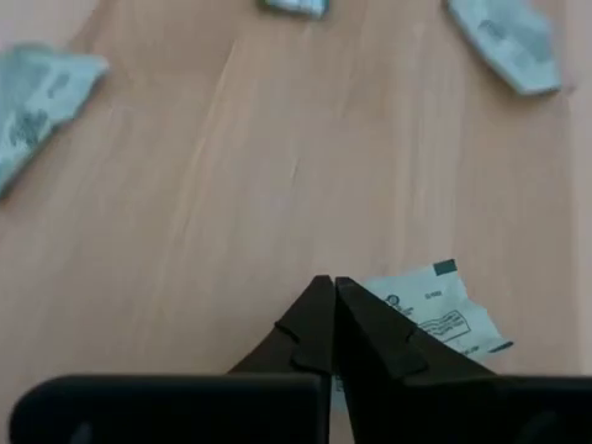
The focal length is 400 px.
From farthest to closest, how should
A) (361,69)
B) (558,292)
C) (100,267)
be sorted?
(361,69) > (558,292) > (100,267)

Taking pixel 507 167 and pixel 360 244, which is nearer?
pixel 360 244

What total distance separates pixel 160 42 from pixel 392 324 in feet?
0.423

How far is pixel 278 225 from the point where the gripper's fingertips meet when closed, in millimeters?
30

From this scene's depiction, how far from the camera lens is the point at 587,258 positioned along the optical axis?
0.467 ft

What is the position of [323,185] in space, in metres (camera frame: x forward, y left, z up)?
(0.135, -0.009, 0.012)

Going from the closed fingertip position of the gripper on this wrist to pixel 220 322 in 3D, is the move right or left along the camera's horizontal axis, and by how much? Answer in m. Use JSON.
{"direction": "left", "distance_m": 0.031}

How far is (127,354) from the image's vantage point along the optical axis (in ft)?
0.351

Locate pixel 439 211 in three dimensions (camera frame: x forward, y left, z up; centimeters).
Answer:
(13.9, -5.0, 0.4)

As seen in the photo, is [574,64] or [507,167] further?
[574,64]

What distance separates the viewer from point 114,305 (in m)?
0.111

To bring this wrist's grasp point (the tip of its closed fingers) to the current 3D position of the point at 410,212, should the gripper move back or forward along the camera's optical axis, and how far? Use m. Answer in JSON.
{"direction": "forward", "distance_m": 0.028}

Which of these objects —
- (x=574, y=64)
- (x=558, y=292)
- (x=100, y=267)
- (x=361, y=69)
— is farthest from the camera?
(x=574, y=64)

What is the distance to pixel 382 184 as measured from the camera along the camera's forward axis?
0.458 ft

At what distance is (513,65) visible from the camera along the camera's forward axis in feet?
0.532

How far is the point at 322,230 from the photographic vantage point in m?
0.129

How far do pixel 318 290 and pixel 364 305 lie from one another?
1.4 centimetres

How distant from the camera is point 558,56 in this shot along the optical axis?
0.585ft

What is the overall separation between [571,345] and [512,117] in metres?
0.088

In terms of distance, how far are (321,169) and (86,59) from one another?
0.289ft

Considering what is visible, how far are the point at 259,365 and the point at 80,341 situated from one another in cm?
7.0

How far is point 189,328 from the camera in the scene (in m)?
0.112

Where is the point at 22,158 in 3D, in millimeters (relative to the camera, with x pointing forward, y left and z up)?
(118, 82, 19)

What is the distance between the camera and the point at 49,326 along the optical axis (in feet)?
0.349

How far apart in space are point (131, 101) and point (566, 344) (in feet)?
0.540

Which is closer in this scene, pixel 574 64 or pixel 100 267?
pixel 100 267

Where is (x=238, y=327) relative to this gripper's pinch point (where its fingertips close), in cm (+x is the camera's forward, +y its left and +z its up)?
(0.5, 2.6, -1.1)
